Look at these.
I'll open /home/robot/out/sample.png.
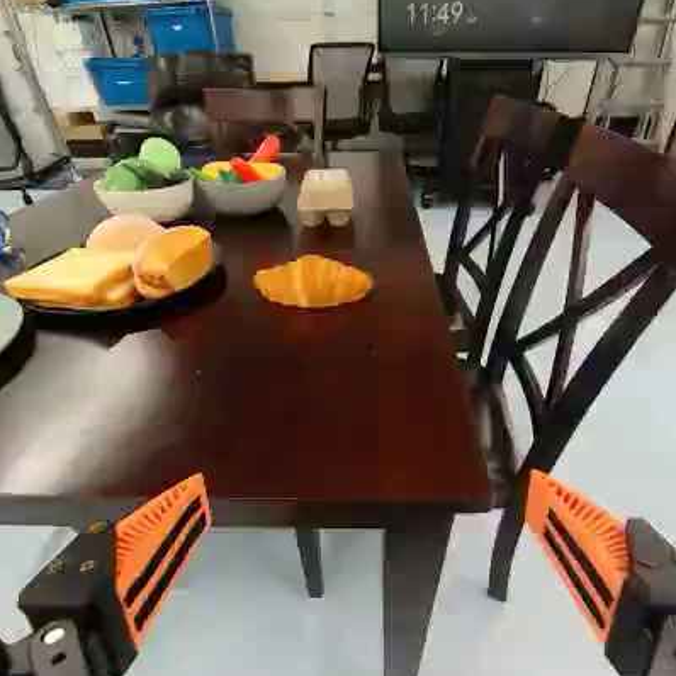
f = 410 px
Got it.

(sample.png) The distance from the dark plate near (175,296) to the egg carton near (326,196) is 324 millimetres.
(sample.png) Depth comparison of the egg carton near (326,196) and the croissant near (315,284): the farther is the egg carton.
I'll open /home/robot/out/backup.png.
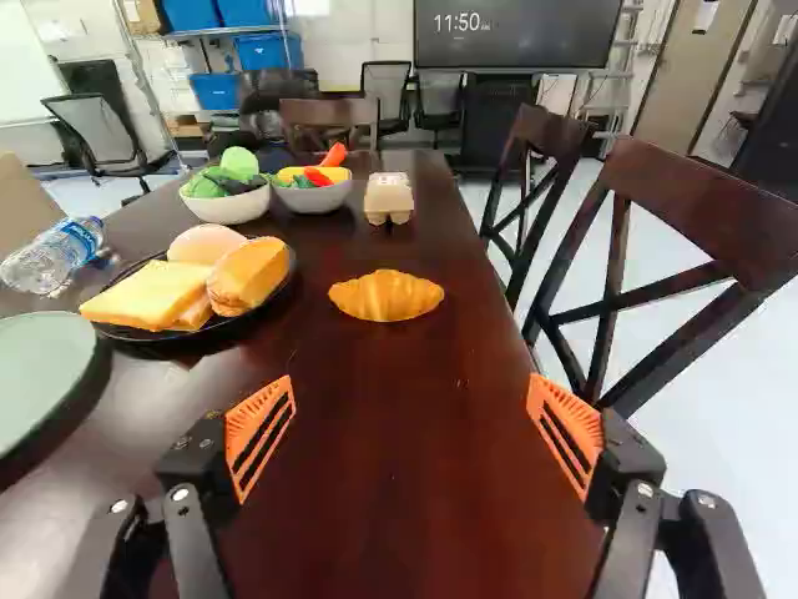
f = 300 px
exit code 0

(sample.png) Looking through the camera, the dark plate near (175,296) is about 507 millimetres away.
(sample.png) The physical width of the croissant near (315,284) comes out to 64 millimetres.
